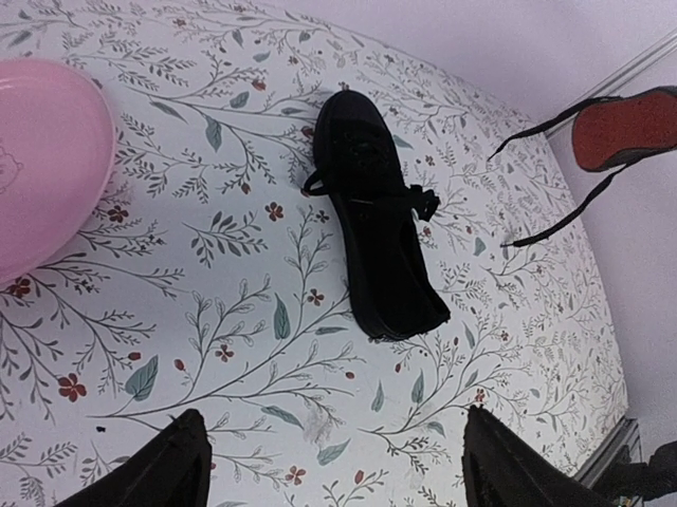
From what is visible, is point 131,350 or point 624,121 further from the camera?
point 624,121

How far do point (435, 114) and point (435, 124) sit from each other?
2.4 centimetres

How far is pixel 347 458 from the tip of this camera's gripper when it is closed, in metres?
0.189

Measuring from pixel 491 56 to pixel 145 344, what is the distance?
0.684 meters

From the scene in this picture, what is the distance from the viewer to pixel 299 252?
11.68 inches

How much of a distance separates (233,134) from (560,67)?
0.681 meters

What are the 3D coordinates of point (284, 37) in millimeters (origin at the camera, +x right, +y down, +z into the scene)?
(-64, -266, 398)

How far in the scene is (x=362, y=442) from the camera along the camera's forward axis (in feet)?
0.846

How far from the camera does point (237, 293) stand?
0.257m

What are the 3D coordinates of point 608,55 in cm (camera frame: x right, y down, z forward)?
(58.5, -41.3, 54.0)

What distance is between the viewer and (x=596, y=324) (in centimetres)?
54.4

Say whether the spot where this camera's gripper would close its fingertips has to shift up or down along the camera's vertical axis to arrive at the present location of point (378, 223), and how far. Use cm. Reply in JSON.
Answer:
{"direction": "up", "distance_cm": 7.1}

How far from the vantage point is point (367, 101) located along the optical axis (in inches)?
13.69

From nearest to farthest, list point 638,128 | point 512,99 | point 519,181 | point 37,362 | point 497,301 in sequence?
point 37,362, point 638,128, point 497,301, point 519,181, point 512,99

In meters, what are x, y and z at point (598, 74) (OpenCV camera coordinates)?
(0.593, -0.392, 0.597)

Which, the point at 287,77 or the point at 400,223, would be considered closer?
the point at 400,223

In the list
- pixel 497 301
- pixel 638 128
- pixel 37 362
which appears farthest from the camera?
pixel 497 301

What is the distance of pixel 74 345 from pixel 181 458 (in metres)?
0.170

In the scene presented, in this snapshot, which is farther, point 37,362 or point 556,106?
point 556,106

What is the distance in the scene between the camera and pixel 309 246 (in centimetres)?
30.3

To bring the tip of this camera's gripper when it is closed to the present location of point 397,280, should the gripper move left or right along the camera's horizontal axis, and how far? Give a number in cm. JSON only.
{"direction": "right", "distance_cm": 4.6}

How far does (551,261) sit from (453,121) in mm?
278

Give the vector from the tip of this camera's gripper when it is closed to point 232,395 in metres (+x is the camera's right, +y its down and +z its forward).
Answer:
(-0.071, 0.049, 0.133)

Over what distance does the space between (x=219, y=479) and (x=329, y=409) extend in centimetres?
9.8

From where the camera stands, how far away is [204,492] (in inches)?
3.35

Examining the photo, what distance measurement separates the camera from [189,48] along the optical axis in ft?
1.049

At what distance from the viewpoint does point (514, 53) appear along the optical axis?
1.809ft
